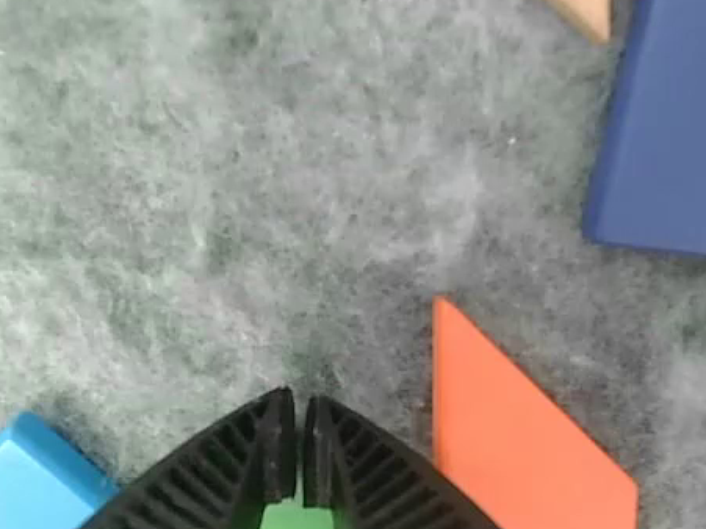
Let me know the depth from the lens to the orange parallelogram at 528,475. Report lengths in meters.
0.12 m
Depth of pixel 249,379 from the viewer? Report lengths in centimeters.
12 cm
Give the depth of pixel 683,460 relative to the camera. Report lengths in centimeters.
13 cm
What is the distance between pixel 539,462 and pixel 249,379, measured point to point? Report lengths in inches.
2 in
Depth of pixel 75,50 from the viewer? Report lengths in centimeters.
11 cm
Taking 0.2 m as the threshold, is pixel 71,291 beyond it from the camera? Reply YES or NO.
NO
